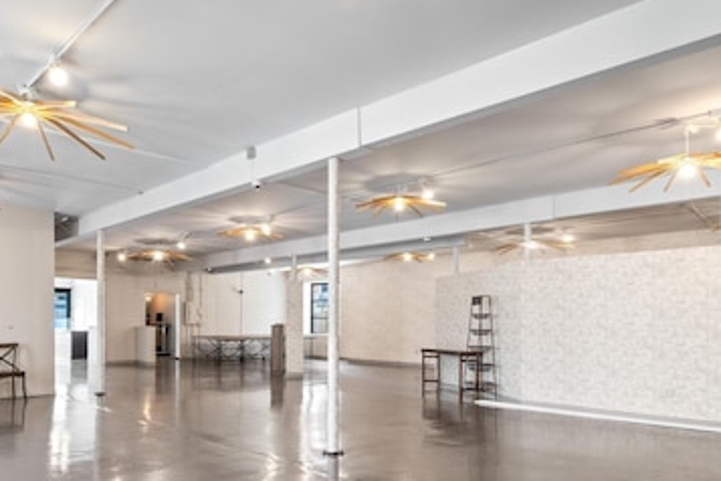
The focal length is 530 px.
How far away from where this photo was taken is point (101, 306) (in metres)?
9.70

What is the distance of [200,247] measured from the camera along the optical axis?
14714mm

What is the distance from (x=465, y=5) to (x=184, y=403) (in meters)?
6.76

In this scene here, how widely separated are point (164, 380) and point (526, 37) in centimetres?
977

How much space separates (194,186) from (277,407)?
3552 mm

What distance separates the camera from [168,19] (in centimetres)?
385

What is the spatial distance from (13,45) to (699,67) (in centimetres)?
551

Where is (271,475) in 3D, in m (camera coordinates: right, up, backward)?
(-0.76, -2.00, -4.22)

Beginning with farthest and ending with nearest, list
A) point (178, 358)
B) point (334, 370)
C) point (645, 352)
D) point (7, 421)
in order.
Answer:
point (178, 358) → point (645, 352) → point (7, 421) → point (334, 370)

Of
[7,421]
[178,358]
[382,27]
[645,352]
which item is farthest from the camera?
[178,358]

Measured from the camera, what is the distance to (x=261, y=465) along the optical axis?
4.53 m

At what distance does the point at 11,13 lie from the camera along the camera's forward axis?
3.65 meters

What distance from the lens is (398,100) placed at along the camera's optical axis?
5270 millimetres

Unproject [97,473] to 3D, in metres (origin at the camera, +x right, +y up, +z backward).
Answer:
(-2.27, -2.00, -4.12)

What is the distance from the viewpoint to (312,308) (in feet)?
61.7

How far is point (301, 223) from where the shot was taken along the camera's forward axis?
11.5 m

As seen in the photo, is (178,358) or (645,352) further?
(178,358)

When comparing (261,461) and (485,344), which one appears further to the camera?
(485,344)

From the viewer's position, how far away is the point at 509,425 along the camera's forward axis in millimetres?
6946

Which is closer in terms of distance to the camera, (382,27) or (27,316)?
(382,27)

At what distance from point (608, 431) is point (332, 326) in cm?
382

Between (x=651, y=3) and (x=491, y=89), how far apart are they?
3.75 ft

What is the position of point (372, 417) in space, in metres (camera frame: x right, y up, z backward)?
(0.14, -2.48, -7.17)
